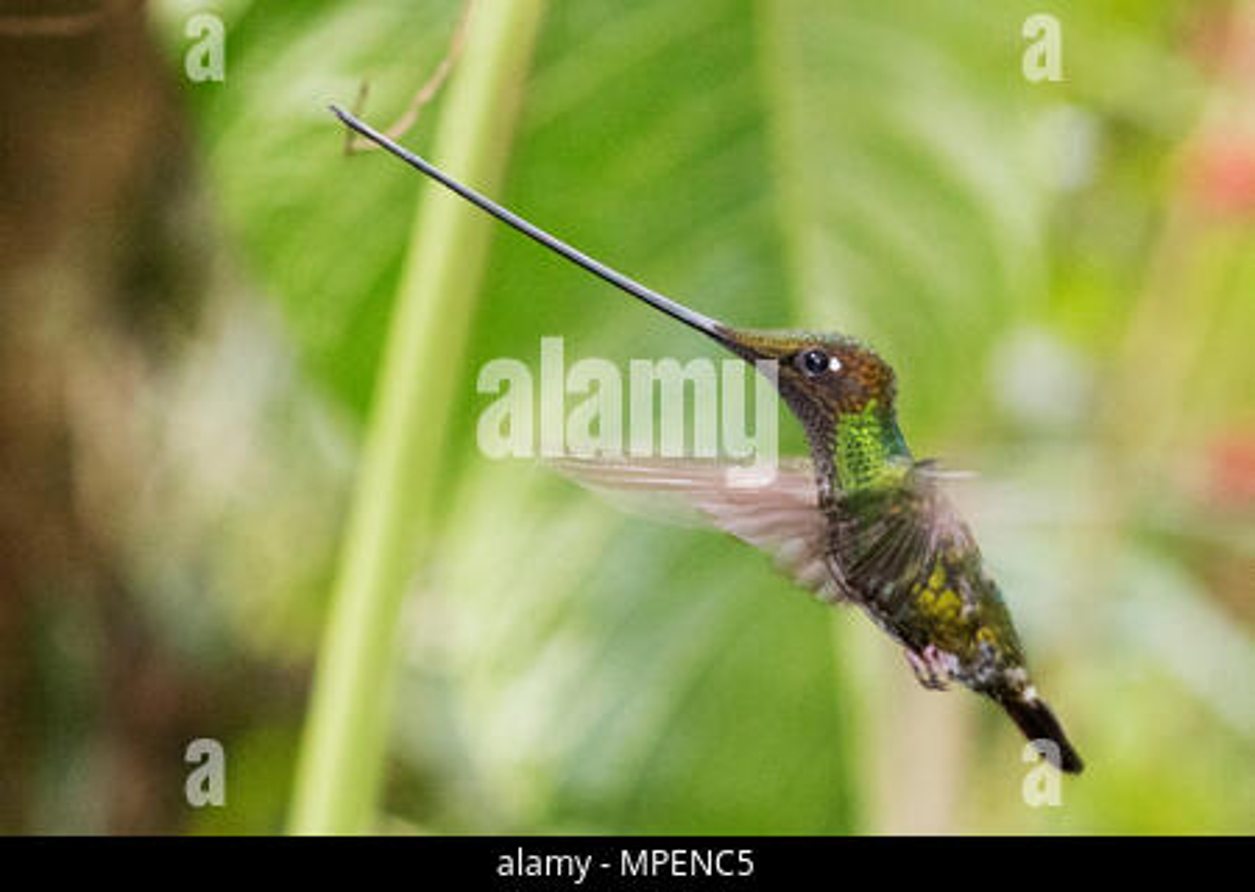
Question: Tell me the width of the hummingbird near 835,497 in the real world.
Answer: 0.040 m

Question: Along the viewing direction, how far away is the hummingbird near 835,497?
Answer: 0.498 m

Question: Please tell me how long the hummingbird near 835,497 is.
Answer: 0.192 m

